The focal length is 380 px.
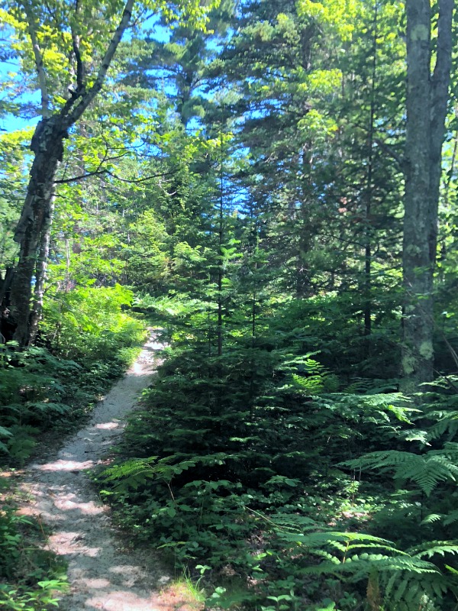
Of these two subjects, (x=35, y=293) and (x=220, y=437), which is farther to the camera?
(x=35, y=293)

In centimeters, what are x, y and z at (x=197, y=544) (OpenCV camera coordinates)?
(-30, 225, 360)

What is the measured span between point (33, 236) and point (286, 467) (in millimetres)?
6200

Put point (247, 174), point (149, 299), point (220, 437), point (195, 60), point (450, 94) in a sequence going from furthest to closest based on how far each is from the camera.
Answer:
point (195, 60) → point (247, 174) → point (450, 94) → point (149, 299) → point (220, 437)

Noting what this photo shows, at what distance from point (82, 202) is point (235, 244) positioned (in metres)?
9.25

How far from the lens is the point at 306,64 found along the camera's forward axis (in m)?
12.7

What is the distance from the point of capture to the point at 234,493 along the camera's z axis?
4.59 metres

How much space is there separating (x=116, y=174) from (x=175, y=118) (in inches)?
505

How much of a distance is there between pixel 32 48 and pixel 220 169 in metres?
6.14

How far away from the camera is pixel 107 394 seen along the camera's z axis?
889 cm

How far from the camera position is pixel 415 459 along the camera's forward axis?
10.3 ft

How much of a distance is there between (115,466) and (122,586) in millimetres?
1708

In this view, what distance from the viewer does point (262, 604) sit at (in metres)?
2.92

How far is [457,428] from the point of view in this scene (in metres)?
3.76

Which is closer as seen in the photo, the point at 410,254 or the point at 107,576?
the point at 107,576

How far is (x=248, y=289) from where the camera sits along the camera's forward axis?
578cm

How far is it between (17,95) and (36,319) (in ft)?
35.7

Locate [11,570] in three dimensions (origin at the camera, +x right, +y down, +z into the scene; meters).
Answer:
(-1.71, 2.09, 3.01)

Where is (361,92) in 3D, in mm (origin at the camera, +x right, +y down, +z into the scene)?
(2588, -4170, 7488)

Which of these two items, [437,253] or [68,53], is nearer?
[437,253]

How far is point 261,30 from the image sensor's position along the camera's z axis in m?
12.8

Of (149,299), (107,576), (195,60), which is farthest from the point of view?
(195,60)

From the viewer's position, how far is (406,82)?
20.1 ft
